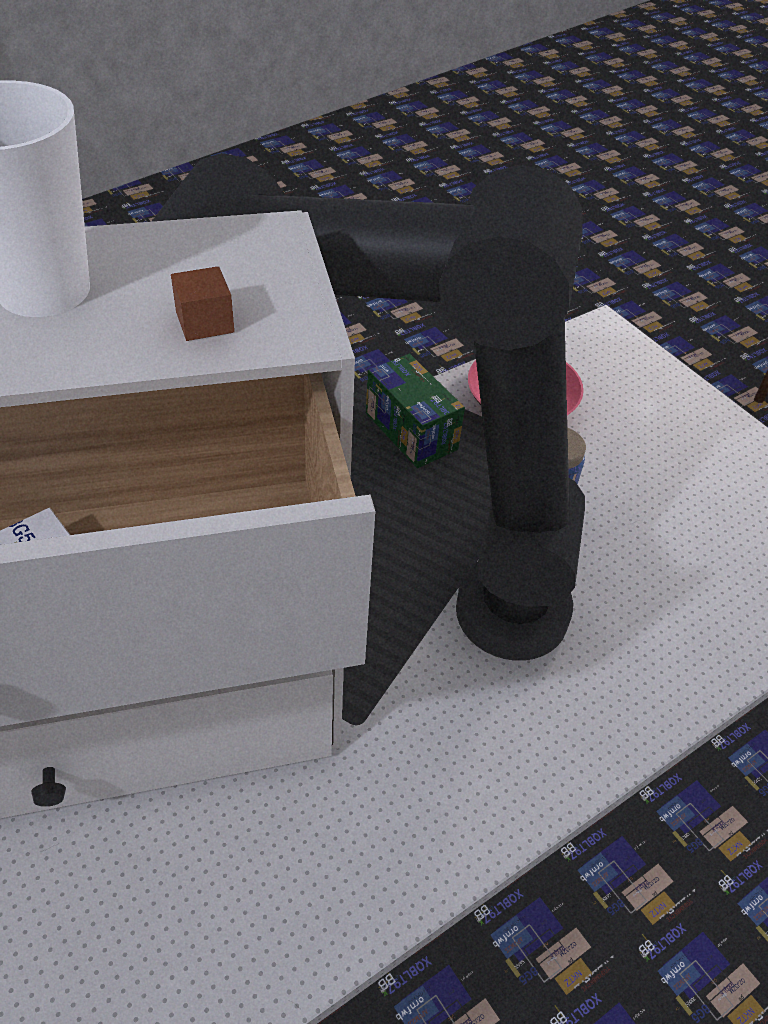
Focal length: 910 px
camera depth of the block at column 203, row 303: 525 millimetres
distance from camera to the spot at column 636, row 647: 1006 millimetres
the spot at column 21, row 452 distance from viewpoint: 606 millimetres
